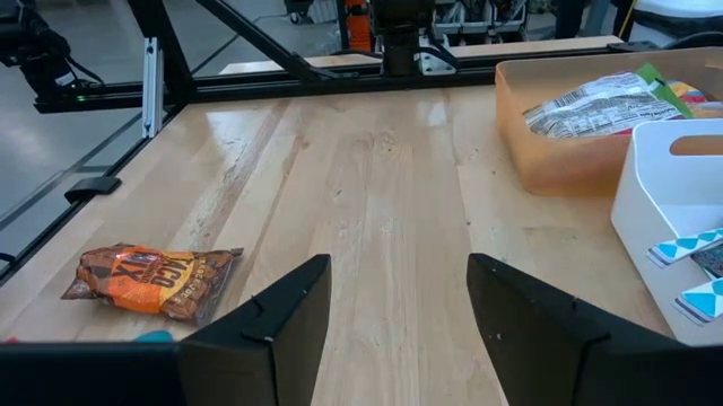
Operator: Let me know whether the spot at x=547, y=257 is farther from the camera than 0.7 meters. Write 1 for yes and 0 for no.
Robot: 0
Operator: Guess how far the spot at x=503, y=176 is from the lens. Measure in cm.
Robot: About 37.6 centimeters.
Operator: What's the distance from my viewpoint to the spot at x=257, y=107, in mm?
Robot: 571 millimeters or so.
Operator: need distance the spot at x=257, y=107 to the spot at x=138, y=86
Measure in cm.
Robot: About 25.3 centimeters.
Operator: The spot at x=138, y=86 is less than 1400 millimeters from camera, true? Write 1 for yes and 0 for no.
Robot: 1
